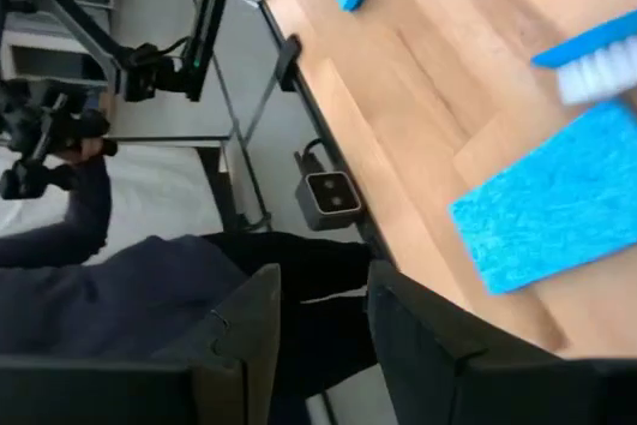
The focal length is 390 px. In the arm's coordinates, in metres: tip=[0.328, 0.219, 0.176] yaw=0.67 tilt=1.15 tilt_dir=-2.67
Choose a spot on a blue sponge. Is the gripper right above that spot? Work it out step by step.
Blue sponge: at (570, 207)
Where the gripper would land: (615, 226)
Gap right in the picture ≈ -0.019 m
Gap up in the picture ≈ 0.007 m
Picture right, in the arm's axes = (cos(yaw), sin(yaw)) = (cos(0.67), sin(0.67)) = (0.784, 0.621)
Picture up, in the arm's axes = (-sin(yaw), cos(yaw)) = (-0.621, 0.784)
Move = gap right × picture right + gap up × picture up = -0.019 × (0.784, 0.621) + 0.007 × (-0.621, 0.784) = (-0.019, -0.006) m
Goal = tip + move = (0.328, 0.219) + (-0.019, -0.006) = (0.309, 0.213) m
Distance to move = √((-0.019)² + (-0.006)²) = 0.01992 m
Lined up (within 0.02 m)? 0.01992 < 0.02, so yes
